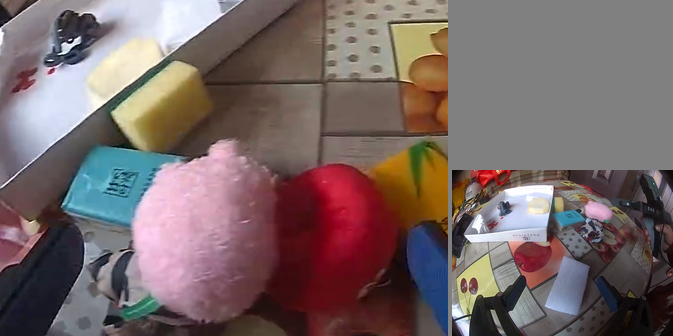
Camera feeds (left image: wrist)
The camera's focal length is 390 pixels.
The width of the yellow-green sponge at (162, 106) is 4 cm.
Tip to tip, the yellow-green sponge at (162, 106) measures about 6 cm.
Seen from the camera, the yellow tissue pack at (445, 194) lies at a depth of 17 cm.
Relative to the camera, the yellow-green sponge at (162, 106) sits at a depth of 23 cm.
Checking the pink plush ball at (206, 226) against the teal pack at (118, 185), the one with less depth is the pink plush ball.
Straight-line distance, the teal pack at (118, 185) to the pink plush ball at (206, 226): 10 cm.
